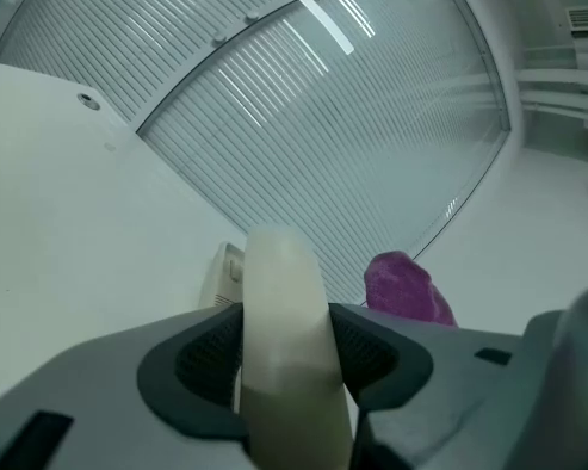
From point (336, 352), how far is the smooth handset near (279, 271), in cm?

around 5.2 cm

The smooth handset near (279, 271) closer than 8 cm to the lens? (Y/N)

N

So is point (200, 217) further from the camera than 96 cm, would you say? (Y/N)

N

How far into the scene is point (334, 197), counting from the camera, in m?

around 0.580 m

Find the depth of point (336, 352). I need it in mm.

around 82 mm

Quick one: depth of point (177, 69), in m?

around 0.291 m

